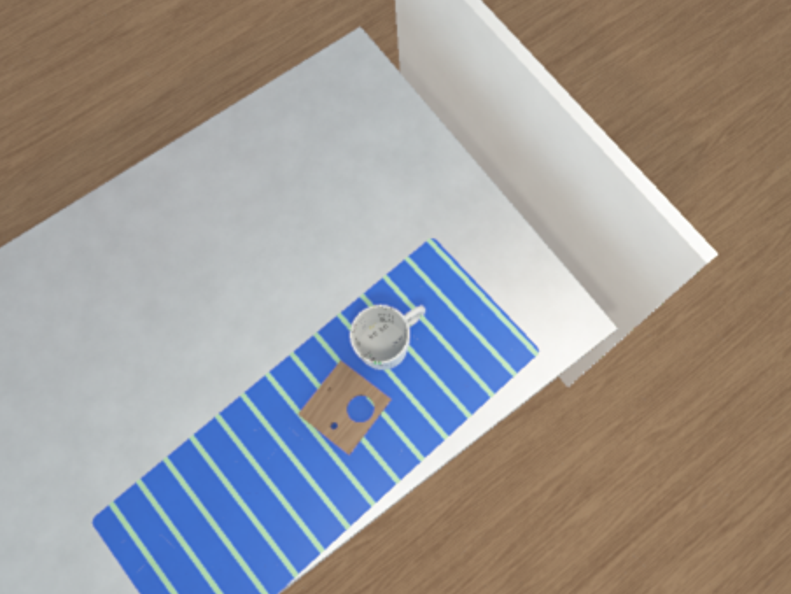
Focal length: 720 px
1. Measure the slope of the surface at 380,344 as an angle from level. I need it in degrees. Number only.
0
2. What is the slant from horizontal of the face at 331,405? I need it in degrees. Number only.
0
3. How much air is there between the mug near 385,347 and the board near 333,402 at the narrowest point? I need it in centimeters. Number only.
2
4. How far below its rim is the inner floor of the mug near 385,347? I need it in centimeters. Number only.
8
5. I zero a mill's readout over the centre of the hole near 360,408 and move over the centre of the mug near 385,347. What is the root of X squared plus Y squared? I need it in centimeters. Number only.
11
